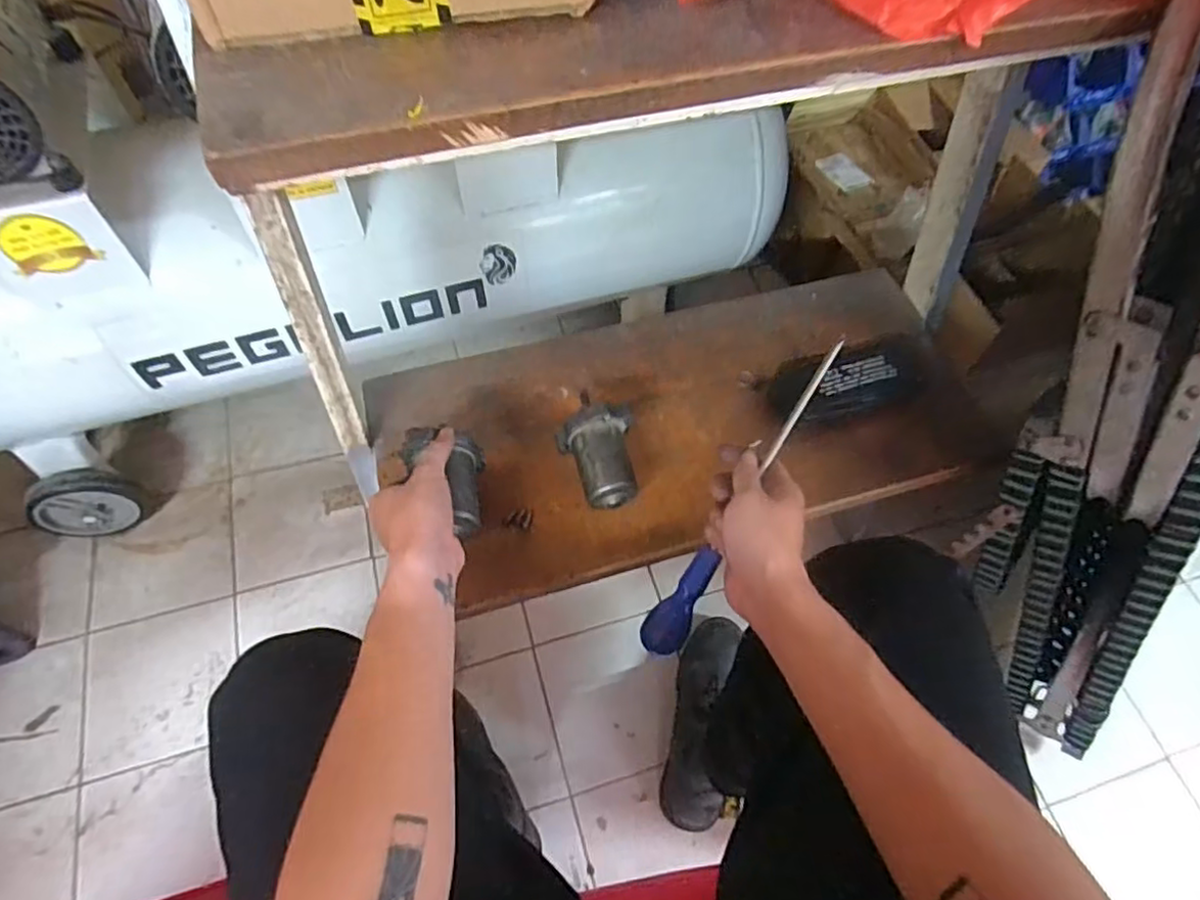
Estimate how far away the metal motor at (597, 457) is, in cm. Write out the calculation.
Edges: (584, 390), (596, 509)
Actual size ≈ 11.4 cm
Size in the image = √((596 - 584)² + (509 - 390)²) = 120 px
Focal length ≈ 670 px
Distance = focal length · actual size / size in the image = 670 · 11.4 / 120 = 63.6 cm
